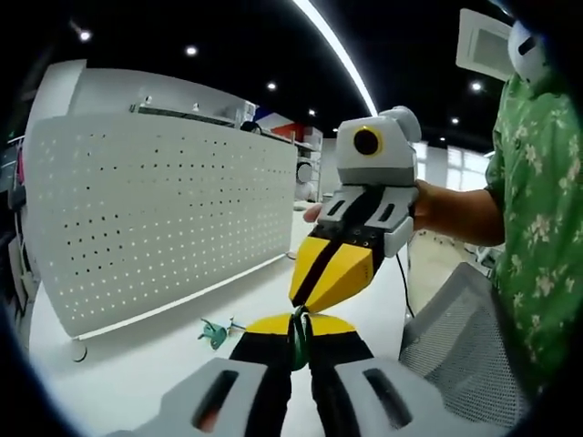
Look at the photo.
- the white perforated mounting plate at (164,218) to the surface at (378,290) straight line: 522 millimeters
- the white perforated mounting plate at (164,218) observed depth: 289 millimeters
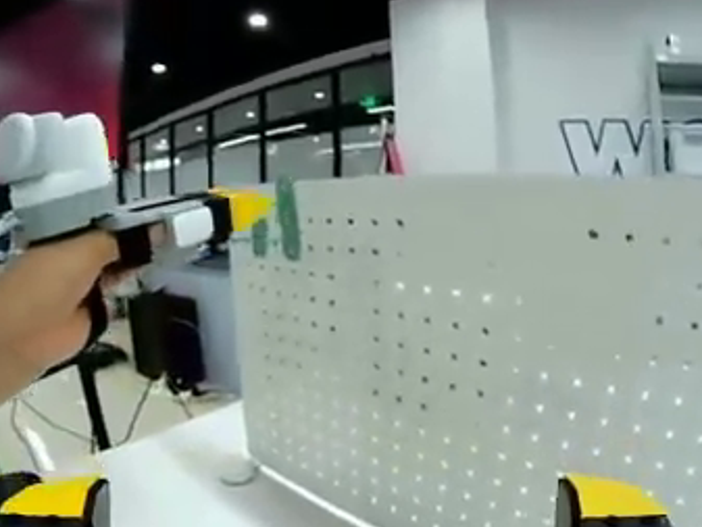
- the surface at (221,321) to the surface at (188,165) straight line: 3555 millimeters
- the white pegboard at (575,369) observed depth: 271 millimeters
